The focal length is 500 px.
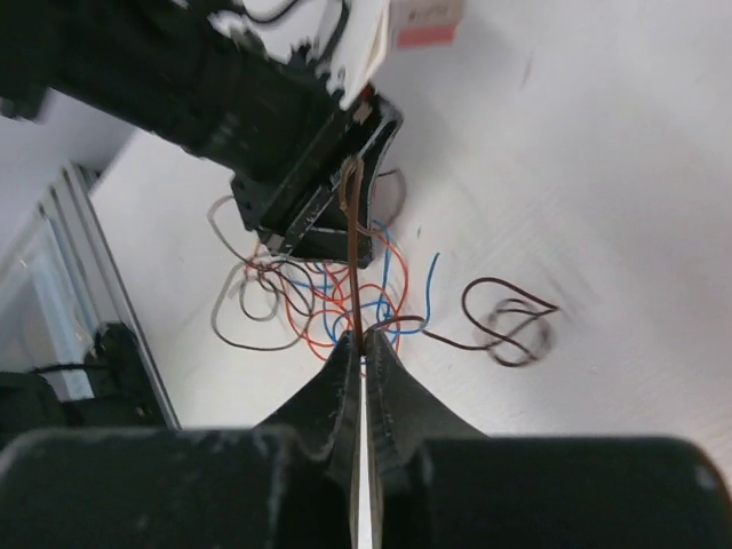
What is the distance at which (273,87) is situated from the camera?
0.233 metres

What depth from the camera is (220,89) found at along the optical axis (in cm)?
21.9

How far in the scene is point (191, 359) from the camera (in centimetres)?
43.3

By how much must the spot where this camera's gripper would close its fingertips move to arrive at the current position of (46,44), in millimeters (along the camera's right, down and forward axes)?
(-109, -98, 19)

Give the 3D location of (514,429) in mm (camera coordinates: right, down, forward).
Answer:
(88, 92, 290)

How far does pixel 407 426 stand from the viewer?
0.249 ft

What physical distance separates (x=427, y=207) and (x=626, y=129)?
0.125 m

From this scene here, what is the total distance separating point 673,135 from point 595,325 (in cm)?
11.0

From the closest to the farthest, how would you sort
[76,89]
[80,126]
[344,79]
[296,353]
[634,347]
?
[76,89], [344,79], [634,347], [296,353], [80,126]

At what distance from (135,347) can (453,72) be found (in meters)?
0.374

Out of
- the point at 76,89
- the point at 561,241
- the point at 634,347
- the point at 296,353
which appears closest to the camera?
the point at 76,89

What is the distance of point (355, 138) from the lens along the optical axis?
9.89 inches

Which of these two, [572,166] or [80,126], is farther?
[80,126]

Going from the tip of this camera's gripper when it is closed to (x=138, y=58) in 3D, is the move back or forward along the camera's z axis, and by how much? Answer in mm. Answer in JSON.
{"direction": "forward", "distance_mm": 47}

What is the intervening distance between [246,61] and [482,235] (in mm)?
171

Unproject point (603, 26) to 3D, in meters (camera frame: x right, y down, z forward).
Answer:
(0.139, -0.145, 0.287)

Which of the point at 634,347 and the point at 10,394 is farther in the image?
the point at 10,394

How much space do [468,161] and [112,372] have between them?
38.2 centimetres

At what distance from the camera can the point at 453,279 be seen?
0.319m

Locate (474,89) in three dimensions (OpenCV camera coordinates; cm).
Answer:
(7.1, -12.1, 32.5)

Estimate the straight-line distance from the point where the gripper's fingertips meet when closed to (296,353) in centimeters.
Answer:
23.7

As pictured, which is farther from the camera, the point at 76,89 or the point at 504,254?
the point at 504,254

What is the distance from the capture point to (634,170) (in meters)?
0.272

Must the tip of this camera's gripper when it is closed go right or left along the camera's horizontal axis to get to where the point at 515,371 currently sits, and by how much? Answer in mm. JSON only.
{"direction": "right", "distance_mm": 90}

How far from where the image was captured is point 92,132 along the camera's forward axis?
56.0 cm

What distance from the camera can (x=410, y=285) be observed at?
334 millimetres

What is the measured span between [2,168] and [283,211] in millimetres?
458
